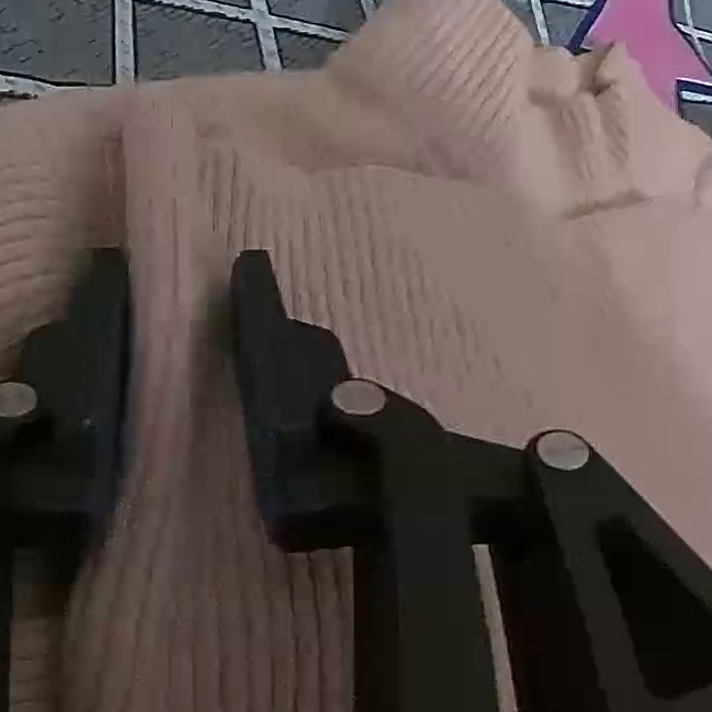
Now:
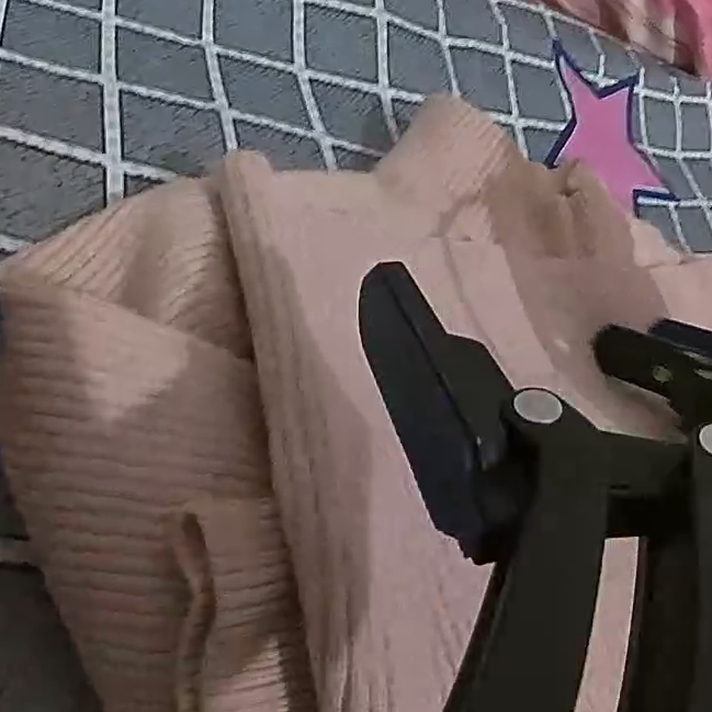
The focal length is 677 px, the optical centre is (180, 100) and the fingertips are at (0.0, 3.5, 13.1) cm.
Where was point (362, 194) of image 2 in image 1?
[296, 108]
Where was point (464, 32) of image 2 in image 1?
out of view
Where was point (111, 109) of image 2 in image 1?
out of view
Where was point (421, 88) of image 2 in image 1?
out of view
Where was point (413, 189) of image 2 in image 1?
[375, 93]
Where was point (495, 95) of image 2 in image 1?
out of view
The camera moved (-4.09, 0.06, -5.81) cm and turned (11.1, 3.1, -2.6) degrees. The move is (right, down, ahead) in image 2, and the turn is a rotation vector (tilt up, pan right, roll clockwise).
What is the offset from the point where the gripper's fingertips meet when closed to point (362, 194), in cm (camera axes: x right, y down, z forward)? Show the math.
In image 1: (296, 108)
Lens distortion: small
Without the rotation = (296, 108) rotated by (-11.1, -3.1, 2.6) degrees = (257, 245)
Parallax in x = 257 - 362 = -105 px
Pixels from centre = 257 - 180 = 77 px
Depth = (focal length × move right - pixels from centre × move ahead) / parallax = (677 × (-4.09) - 77 × (-5.81)) / (-105) = (-2768.93 - (-447.37)) / (-105) = -2321.56 / (-105) = 22.1 cm
Right of the camera ≈ 6.1 cm
Down from the camera ≈ 3.2 cm
Offset = (right, down, depth) - fingertips = (6.1, 3.2, 22.1) - (0.0, 3.5, 13.1) = (6.1, -0.3, 9.0) cm
Between the fingers? no
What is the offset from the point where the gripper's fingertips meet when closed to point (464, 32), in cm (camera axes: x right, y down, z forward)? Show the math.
In image 1: out of view, so can't triangulate
Depth by eye ≈ 33.0 cm
Right of the camera ≈ 14.8 cm
Down from the camera ≈ -3.5 cm
Offset = (right, down, depth) - fingertips = (14.8, -3.5, 33.0) - (0.0, 3.5, 13.1) = (14.8, -7.0, 19.9) cm
Between the fingers? no
